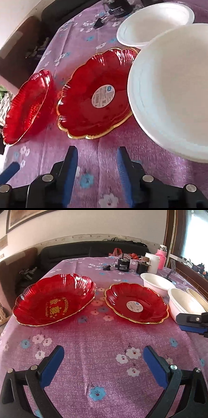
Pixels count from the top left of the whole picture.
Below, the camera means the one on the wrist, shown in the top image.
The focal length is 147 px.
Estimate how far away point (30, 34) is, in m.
1.403
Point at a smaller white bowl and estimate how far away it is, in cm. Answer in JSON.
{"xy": [155, 23], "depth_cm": 22.5}
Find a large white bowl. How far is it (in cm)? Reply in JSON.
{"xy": [203, 90], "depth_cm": 13.3}
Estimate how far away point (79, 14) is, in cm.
57.1
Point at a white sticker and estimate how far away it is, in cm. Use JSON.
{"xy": [96, 95], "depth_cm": 25.0}
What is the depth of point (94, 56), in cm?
25.8
